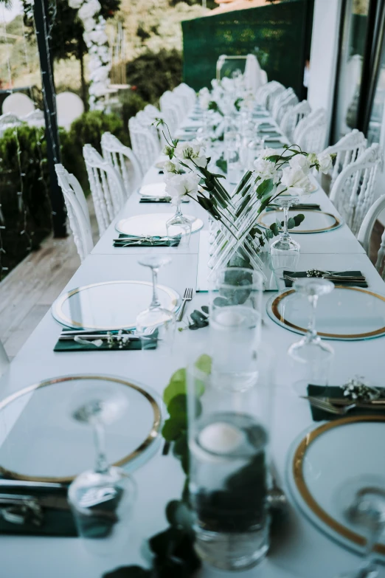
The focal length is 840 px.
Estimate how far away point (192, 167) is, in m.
1.888
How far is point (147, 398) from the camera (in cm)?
143.3
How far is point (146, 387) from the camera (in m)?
1.464
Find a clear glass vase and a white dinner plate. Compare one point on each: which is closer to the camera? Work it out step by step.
Clear glass vase: at (227, 471), depth ≈ 110.3 cm
White dinner plate: at (109, 304), depth ≈ 179.5 cm
Comparison: 110.3 < 179.5
Answer: clear glass vase
